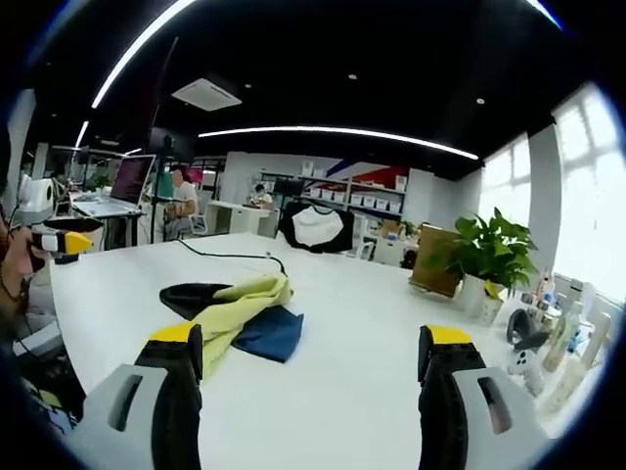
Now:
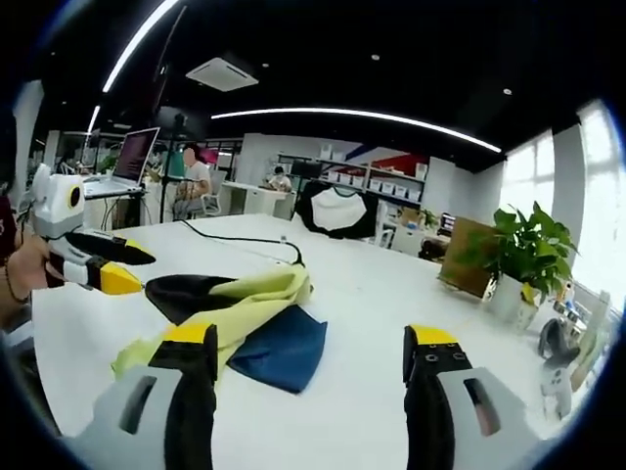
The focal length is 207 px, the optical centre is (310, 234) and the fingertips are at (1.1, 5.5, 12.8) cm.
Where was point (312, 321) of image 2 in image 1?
[291, 316]
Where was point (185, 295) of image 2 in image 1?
[193, 298]
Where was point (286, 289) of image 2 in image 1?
[271, 290]
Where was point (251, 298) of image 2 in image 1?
[246, 296]
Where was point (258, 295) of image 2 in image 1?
[251, 294]
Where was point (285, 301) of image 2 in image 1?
[270, 298]
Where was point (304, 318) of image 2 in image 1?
[286, 314]
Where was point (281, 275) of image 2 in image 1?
[266, 280]
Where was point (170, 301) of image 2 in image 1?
[181, 304]
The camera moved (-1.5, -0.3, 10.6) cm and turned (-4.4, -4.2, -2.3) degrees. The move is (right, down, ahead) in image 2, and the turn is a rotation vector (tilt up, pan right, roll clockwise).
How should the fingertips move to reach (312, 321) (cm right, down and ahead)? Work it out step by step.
Match in image 1: (291, 316)
Lens distortion: small
Corrected for the turn = (291, 316) rotated by (4.4, 4.2, 2.3) degrees = (304, 297)
Disparity in y = 297 - 321 = -24 px
Pixels from centre = 297 - 234 = 63 px
Depth = (focal length * move down - pixels from centre * move ahead) / disparity = (207 * (-0.3) - 63 * 10.6) / (-24) = (-62.1 - 667.8) / (-24) = -729.9 / (-24) = 30.4 cm
Right of the camera ~ 0.3 cm
Down from the camera ~ 13.7 cm
From the fingertips = (right, down, depth) - fingertips = (0.3, 13.7, 30.4) - (1.1, 5.5, 12.8) = (-0.8, 8.2, 17.6) cm
Would closing now pinch that exact spot? no
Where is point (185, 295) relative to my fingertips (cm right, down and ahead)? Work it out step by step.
Match in image 1: (193, 298)
Lens distortion: large, but it has little effect on this depth
Corrected for the turn = (193, 298) rotated by (4.4, 4.2, 2.3) degrees = (212, 275)
Disparity in x = 212 - 185 = 27 px
Pixels from centre = 212 - 310 = -98 px
Depth = (focal length * move right - pixels from centre * move ahead) / disparity = (207 * (-1.5) - (-98) * 10.6) / 27 = (-310.5 - (-1038.8)) / 27 = 728.3 / 27 = 27.0 cm
Right of the camera ~ -19.6 cm
Down from the camera ~ 9.5 cm
From the fingertips = (right, down, depth) - fingertips = (-19.6, 9.5, 27.0) - (1.1, 5.5, 12.8) = (-20.7, 4.0, 14.2) cm
Would closing now pinch that exact spot? no
